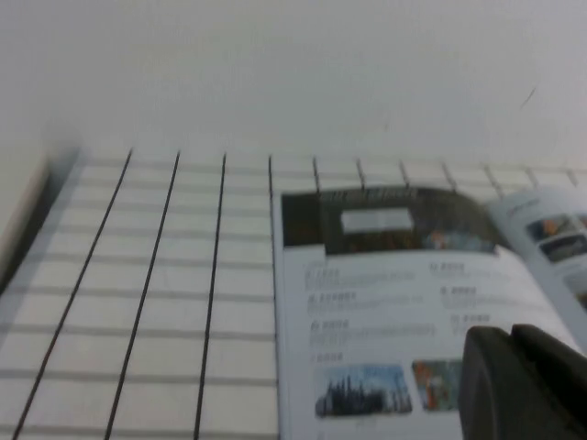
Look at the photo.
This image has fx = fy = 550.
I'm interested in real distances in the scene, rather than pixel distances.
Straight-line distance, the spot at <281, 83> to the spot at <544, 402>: 43.8 cm.
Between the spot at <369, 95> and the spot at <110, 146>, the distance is 24.5 cm.
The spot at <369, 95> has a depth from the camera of 50.1 cm.
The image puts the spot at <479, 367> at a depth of 9.9 cm.
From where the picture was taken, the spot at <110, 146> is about 52.5 cm away.
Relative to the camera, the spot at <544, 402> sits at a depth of 8.1 cm.
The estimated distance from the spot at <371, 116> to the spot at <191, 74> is 16.7 cm.
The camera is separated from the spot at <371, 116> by 51.5 cm.
